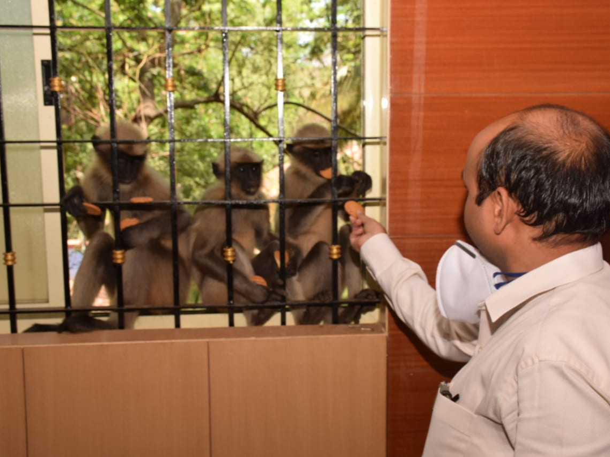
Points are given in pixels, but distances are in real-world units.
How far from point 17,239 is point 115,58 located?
7.19 ft

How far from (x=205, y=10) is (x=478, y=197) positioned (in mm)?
4082

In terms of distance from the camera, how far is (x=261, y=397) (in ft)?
7.93

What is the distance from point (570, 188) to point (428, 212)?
125 cm

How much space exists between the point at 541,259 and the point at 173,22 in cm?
368

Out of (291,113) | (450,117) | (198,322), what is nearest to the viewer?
(450,117)

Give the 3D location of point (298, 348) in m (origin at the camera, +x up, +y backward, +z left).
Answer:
(-0.52, -2.41, 0.03)

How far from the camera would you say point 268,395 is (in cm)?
241

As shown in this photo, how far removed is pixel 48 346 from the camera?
7.73 ft

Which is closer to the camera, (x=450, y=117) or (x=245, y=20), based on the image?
(x=450, y=117)

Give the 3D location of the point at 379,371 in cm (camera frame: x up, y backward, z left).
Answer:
(-62, -243, -32)

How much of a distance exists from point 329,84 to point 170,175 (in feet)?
7.17

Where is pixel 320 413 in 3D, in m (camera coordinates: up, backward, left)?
(-0.80, -2.44, -0.07)

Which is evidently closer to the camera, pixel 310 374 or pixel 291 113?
pixel 310 374

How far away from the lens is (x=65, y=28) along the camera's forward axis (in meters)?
2.45

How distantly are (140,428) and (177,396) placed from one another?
211 millimetres

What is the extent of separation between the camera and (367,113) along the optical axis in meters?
2.68

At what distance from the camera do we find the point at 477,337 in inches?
76.5

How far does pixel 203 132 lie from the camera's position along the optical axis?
5.05 meters

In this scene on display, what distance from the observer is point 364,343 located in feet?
7.95

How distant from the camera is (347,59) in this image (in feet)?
13.2

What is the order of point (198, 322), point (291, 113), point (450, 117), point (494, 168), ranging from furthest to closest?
point (291, 113) > point (198, 322) > point (450, 117) > point (494, 168)

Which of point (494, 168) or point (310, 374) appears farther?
point (310, 374)
